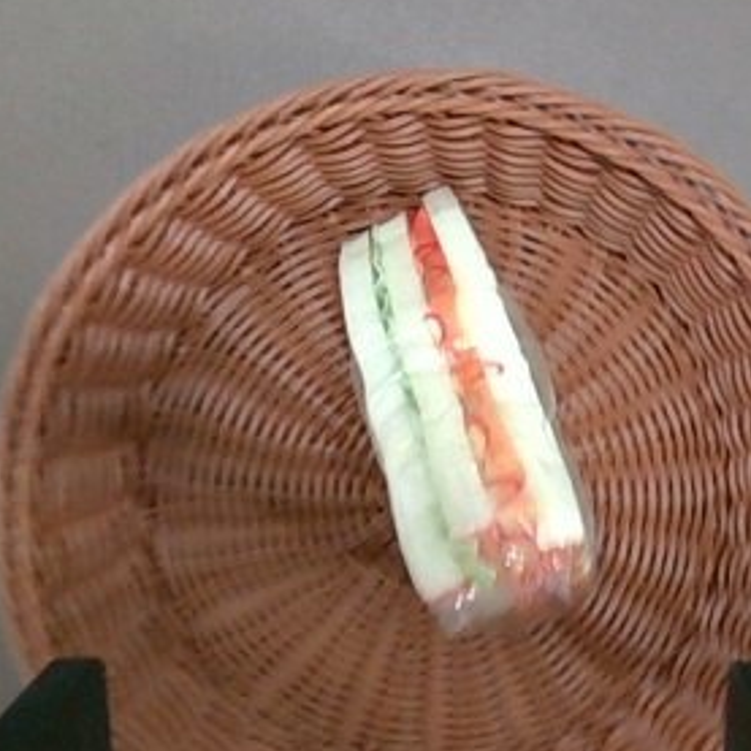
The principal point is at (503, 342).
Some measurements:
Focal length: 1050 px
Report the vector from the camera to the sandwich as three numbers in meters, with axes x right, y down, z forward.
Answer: -0.013, 0.020, 0.292
